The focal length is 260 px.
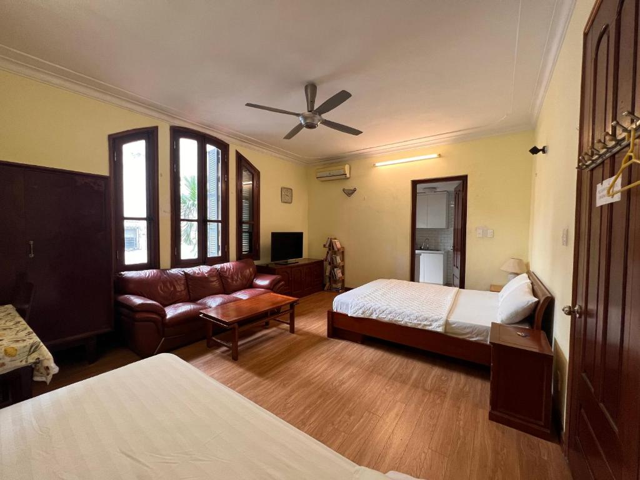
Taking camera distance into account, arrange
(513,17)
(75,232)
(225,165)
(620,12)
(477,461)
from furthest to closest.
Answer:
(225,165) > (75,232) > (513,17) > (477,461) > (620,12)

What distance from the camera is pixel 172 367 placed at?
4.52ft

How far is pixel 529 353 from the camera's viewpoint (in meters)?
1.71

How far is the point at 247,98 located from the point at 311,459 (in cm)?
334

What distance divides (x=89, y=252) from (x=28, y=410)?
182 cm

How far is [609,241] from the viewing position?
1.05 meters

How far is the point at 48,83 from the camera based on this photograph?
2.56 meters

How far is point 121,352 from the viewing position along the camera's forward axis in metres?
2.82

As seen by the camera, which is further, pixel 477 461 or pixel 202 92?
pixel 202 92

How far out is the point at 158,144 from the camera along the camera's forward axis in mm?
3430

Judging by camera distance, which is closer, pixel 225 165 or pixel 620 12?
pixel 620 12

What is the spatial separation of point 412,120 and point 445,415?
3.45m

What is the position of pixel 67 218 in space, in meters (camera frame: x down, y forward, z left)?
(-0.19, 2.30, 2.27)

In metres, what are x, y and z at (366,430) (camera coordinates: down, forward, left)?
(1.31, 1.75, -0.32)

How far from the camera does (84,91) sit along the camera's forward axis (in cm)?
276

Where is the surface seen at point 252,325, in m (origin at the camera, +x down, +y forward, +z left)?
(0.98, 2.93, 0.78)

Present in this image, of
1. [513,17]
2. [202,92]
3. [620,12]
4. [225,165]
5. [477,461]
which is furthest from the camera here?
[225,165]

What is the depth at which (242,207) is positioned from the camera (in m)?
4.59

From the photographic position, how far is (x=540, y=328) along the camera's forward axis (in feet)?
6.76

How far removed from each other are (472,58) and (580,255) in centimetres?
194

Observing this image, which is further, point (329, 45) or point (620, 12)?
point (329, 45)

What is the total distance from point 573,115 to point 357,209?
3.80 metres

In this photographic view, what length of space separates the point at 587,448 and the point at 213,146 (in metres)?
4.85
